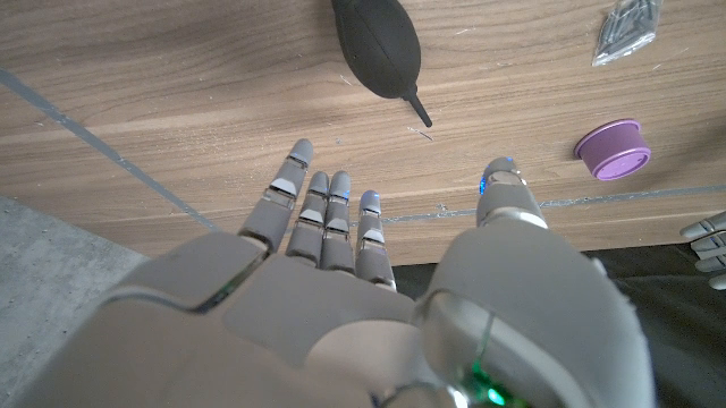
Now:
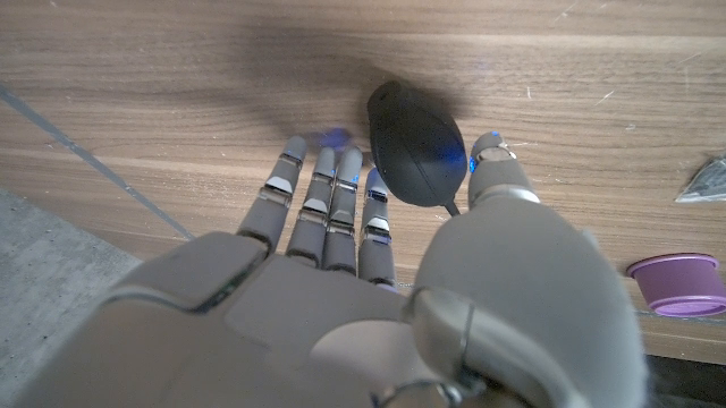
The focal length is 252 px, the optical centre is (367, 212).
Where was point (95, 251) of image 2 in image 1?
[94, 247]
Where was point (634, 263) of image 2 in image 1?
[578, 142]
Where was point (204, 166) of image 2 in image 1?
[194, 116]
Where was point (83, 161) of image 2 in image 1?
[75, 136]
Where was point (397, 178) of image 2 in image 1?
[365, 59]
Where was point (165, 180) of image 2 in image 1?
[157, 143]
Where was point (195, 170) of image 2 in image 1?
[186, 123]
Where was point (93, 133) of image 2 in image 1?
[84, 98]
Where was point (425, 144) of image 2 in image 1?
[381, 21]
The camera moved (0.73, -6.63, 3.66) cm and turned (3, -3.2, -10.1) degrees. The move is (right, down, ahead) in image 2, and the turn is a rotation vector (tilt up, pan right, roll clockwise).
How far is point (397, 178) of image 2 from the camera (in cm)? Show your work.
Match in image 1: (365, 59)
Lens distortion: small, but non-square pixels can throw off triangulation
Depth: about 13.4 cm
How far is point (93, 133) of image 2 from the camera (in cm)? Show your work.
Match in image 1: (84, 98)
Lens distortion: small, but non-square pixels can throw off triangulation
Depth: about 22.2 cm
